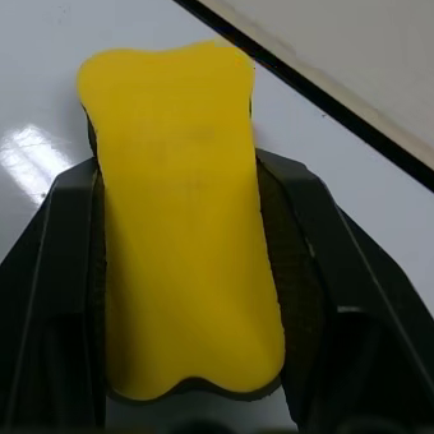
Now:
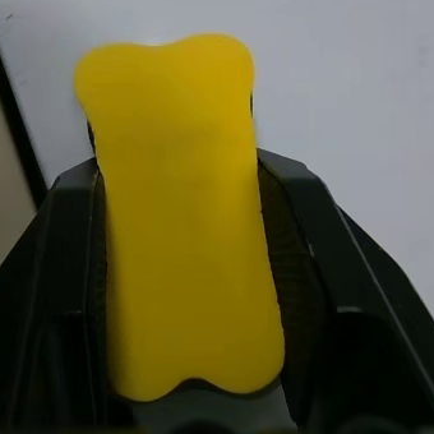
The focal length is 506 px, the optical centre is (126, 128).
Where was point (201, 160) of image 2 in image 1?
moved
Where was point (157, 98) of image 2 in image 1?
moved
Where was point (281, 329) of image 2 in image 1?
on the gripper
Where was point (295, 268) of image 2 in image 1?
on the gripper
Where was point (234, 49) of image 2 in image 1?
moved
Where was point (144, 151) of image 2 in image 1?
moved
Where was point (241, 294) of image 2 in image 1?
moved
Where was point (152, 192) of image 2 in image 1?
moved
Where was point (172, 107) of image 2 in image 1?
moved
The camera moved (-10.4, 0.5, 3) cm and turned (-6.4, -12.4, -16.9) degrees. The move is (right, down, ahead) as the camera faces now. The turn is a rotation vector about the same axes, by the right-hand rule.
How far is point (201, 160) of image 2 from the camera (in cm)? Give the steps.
Same point in image 1: it moved, so can't triangulate
Depth by eye ≈ 8.9 cm
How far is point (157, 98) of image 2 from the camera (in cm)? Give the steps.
Same point in image 1: it moved, so can't triangulate
Depth by eye ≈ 9.5 cm
